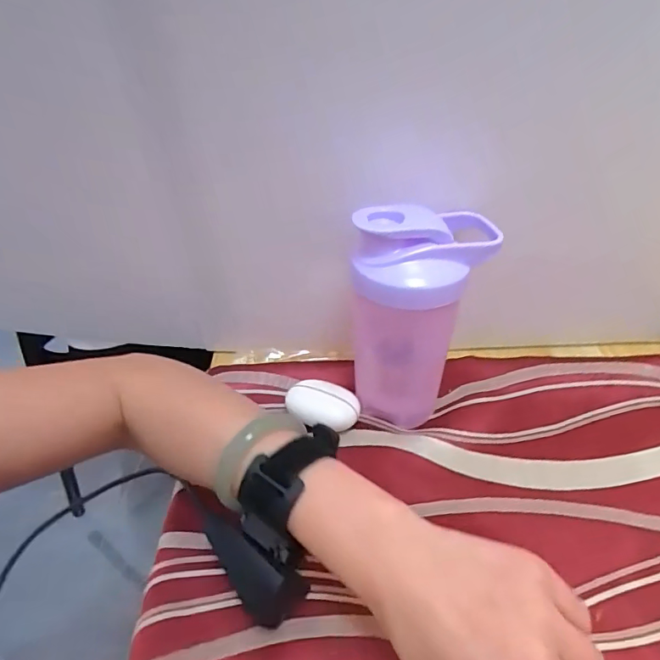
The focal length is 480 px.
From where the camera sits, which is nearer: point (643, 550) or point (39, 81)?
point (643, 550)

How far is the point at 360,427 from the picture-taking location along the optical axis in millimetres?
409

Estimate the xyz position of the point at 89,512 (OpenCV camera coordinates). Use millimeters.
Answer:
(-580, 442, 1171)

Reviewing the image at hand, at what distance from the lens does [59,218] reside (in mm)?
527

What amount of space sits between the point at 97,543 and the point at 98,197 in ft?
3.261

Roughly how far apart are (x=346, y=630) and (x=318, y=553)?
0.239 feet

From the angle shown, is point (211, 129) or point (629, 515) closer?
point (629, 515)

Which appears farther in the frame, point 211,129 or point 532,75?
point 211,129

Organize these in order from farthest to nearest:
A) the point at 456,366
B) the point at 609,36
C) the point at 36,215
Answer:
the point at 36,215, the point at 456,366, the point at 609,36

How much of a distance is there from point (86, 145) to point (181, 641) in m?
0.419

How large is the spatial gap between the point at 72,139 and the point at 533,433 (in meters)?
0.491

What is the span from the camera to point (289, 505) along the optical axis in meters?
0.260

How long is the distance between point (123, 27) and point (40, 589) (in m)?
1.235

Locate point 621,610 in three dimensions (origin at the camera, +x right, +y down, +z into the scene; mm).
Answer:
(179, 172, 290)

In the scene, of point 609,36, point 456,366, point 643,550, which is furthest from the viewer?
point 456,366

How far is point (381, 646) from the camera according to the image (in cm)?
27.8

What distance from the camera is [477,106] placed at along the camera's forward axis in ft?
0.989

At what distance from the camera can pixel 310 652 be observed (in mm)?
277

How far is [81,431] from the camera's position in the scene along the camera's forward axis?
0.953 feet

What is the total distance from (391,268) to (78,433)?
0.221m

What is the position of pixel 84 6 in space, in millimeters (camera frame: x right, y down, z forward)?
(-166, -219, 327)

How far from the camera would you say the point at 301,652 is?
0.277 meters

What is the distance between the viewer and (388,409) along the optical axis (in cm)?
40.7
